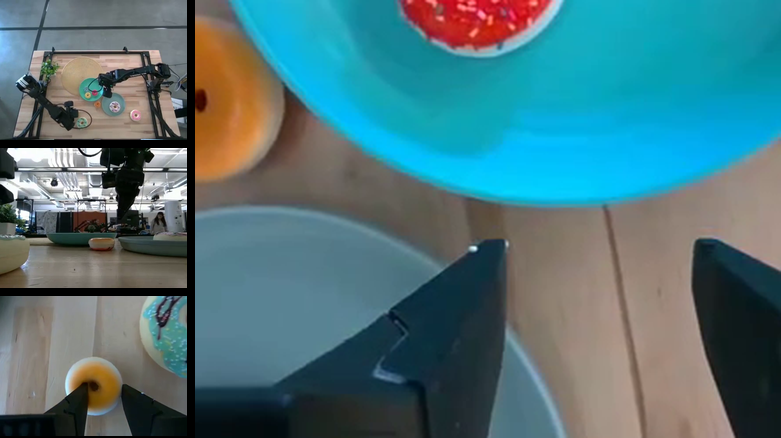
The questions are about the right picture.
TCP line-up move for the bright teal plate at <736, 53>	right 43 millimetres / up 30 millimetres
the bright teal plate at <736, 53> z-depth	171 millimetres
